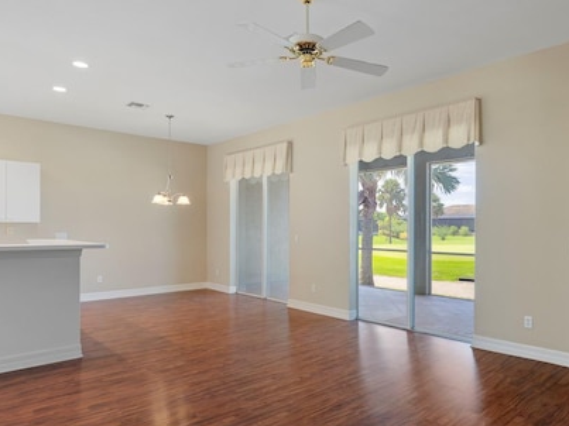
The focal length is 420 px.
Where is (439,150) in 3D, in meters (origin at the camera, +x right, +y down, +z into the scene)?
(1.93, -0.78, 5.02)

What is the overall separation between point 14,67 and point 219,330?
3.71 metres

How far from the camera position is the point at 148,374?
12.6 ft

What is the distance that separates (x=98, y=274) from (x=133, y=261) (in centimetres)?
65

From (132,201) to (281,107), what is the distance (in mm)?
3678

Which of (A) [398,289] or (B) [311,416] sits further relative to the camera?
(A) [398,289]

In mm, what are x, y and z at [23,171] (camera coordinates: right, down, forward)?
(-3925, -624, 6796)

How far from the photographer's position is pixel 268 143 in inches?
290

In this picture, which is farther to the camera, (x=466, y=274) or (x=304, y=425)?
(x=466, y=274)

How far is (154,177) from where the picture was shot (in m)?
8.37

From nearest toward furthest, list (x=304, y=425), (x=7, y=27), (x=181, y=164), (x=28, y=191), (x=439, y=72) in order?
(x=304, y=425), (x=7, y=27), (x=439, y=72), (x=28, y=191), (x=181, y=164)

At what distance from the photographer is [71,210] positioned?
7.46 metres

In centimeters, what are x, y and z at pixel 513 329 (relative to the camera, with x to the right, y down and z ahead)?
(234, 119, 402)

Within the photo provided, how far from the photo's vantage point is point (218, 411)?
303 cm

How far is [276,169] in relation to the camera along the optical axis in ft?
23.1

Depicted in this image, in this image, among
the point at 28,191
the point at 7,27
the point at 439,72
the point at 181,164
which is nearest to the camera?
the point at 7,27

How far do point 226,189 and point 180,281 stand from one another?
208cm

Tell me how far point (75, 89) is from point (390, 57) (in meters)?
3.90

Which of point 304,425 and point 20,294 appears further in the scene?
point 20,294

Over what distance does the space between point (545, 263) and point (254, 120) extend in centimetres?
470

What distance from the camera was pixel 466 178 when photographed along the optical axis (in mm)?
4849

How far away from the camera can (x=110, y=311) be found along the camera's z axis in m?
6.67

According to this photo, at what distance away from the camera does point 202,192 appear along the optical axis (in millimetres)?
9028
